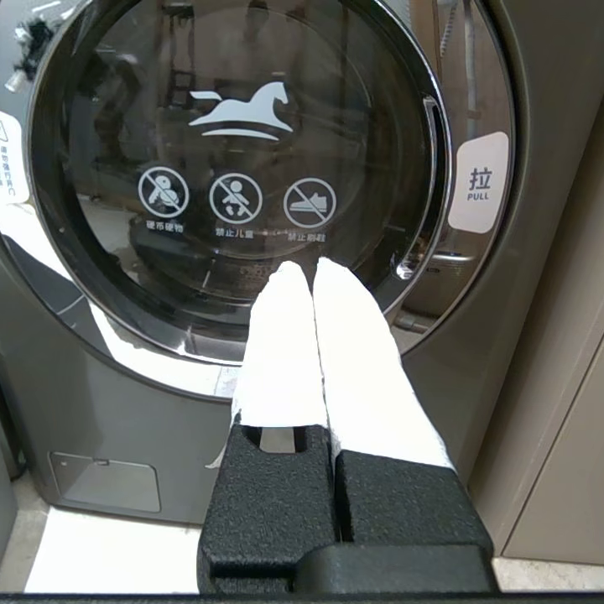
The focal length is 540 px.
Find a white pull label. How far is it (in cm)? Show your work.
Position in the image: (485, 152)
Endpoints: (472, 232), (486, 135)
Size in the image = √((486 − 472)² + (232 − 135)²) = 98 px
Actual size ≈ 9.4 cm
Depth = focal length × actual size ÷ size in the image = 540 × 9.4 ÷ 98 = 51.8 cm
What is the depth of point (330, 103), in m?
0.507
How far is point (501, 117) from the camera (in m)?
0.493
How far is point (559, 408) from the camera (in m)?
0.658
